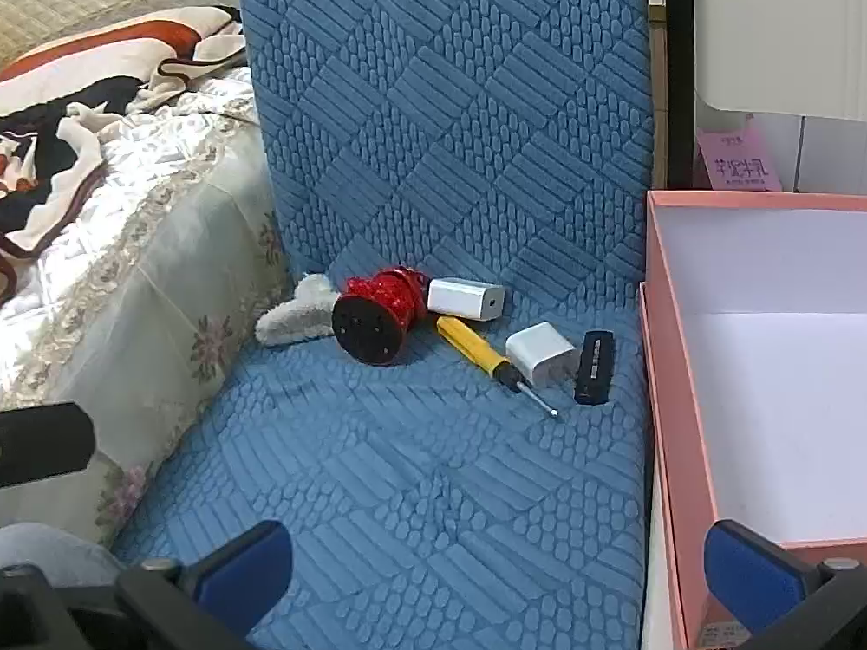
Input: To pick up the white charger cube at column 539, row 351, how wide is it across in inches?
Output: 1.7 inches
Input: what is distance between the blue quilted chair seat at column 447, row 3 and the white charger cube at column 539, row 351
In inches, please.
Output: 11.5 inches
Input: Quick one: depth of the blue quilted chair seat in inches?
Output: 17.8 inches
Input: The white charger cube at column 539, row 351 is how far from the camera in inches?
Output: 19.3 inches
